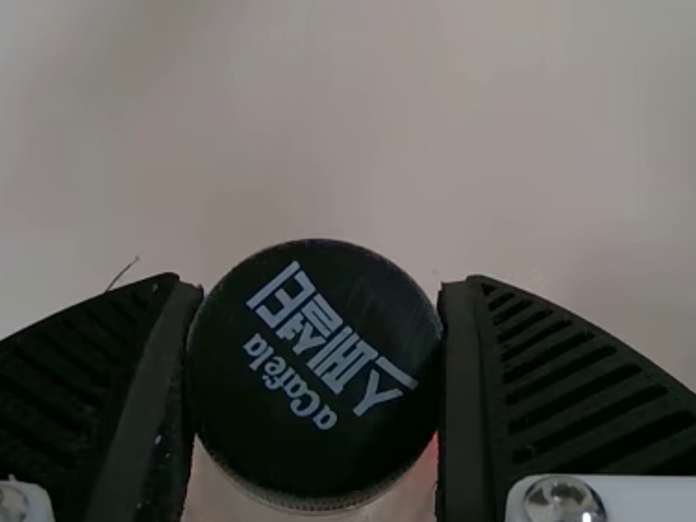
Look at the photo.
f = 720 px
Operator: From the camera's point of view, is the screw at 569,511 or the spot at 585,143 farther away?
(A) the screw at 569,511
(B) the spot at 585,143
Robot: B
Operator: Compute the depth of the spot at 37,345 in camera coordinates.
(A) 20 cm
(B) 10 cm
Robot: B
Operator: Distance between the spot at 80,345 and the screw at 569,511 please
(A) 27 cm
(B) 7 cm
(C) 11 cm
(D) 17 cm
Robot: B
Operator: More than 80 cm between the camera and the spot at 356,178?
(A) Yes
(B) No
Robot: B
